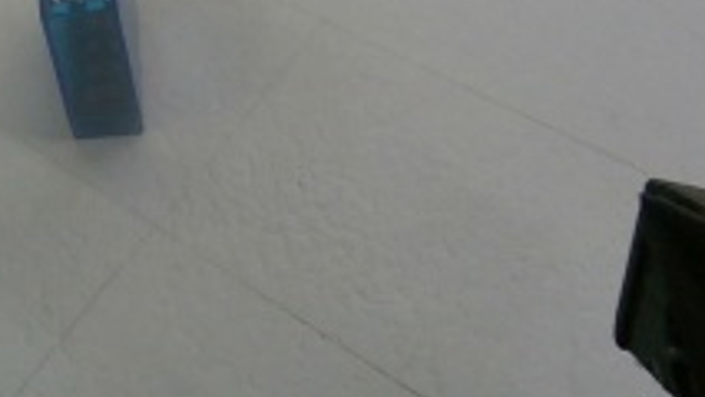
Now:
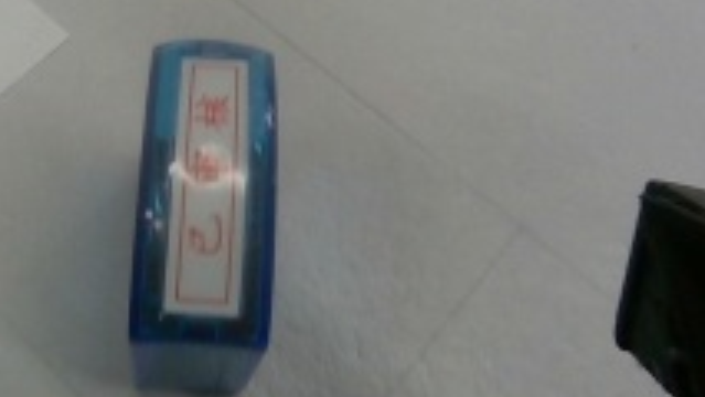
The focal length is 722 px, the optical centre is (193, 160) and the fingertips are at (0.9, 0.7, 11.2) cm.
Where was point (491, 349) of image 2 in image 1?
[308, 88]
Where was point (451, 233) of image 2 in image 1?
[277, 30]
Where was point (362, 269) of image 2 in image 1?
[218, 58]
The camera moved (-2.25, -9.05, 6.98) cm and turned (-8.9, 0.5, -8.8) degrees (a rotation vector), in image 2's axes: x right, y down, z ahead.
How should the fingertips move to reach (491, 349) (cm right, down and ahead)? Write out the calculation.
In image 1: (308, 88)
Lens distortion: small
Corrected for the turn = (308, 88) rotated by (8.9, -0.5, 8.8) degrees = (323, -9)
Parallax in y = -9 - 349 = -358 px
Pixels from centre = -9 - 160 = -169 px
Depth = (focal length * move down - pixels from centre * move ahead) / parallax = (722 * (-9.05) - (-169) * 6.98) / (-358) = (-6534.1 - (-1179.62)) / (-358) = -5354.48 / (-358) = 15.0 cm
Right of the camera = (x - centre x) * depth / focal length = (491 - 193) * 15.0 / 722 = 6.2 cm
Down from the camera = (y - centre y) * depth / focal length = (349 - 160) * 15.0 / 722 = 3.9 cm
Offset = (right, down, depth) - fingertips = (6.2, 3.9, 15.0) - (0.9, 0.7, 11.2) = (5.3, 3.2, 3.8) cm
Between the fingers? no
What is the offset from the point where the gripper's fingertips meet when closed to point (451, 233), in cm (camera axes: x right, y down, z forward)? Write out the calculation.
In image 1: (277, 30)
Lens distortion: small
Corrected for the turn = (277, 30) rotated by (8.9, -0.5, 8.8) degrees = (302, -75)
Parallax in y = -75 - 233 = -308 px
Pixels from centre = -75 - 160 = -235 px
Depth = (focal length * move down - pixels from centre * move ahead) / parallax = (722 * (-9.05) - (-235) * 6.98) / (-308) = (-6534.1 - (-1640.3)) / (-308) = -4893.8 / (-308) = 15.9 cm
Right of the camera = (x - centre x) * depth / focal length = (451 - 193) * 15.9 / 722 = 5.7 cm
Down from the camera = (y - centre y) * depth / focal length = (233 - 160) * 15.9 / 722 = 1.6 cm
Offset = (right, down, depth) - fingertips = (5.7, 1.6, 15.9) - (0.9, 0.7, 11.2) = (4.8, 0.9, 4.7) cm
Between the fingers? no
